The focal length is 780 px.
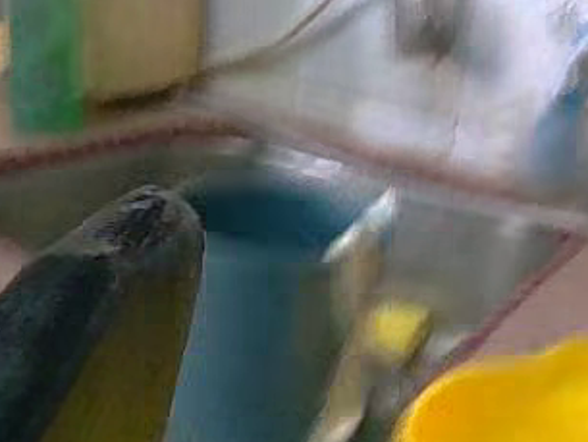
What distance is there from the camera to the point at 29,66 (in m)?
0.669

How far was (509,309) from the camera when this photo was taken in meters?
0.436

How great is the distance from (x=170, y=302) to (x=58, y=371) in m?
0.026

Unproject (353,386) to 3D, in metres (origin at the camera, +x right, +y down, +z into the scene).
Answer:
(0.022, 0.058, 0.276)

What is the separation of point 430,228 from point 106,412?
1.947 ft

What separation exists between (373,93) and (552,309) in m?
0.378

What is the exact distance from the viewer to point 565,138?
591mm

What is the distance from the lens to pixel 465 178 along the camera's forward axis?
0.670 metres

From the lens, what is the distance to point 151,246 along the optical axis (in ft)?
0.278

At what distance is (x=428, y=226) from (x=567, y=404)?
1.328ft

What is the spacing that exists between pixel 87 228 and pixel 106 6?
695mm

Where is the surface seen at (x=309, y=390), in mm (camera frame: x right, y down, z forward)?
(6, 56, 260)

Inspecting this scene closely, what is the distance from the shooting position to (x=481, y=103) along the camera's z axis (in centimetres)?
69.7

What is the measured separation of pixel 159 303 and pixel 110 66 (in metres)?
0.709

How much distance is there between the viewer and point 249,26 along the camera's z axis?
32.96 inches

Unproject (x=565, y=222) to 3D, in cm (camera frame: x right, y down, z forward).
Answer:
(20.5, 0.2, 56.6)

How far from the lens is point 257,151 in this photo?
29.78 inches

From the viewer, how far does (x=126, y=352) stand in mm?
77
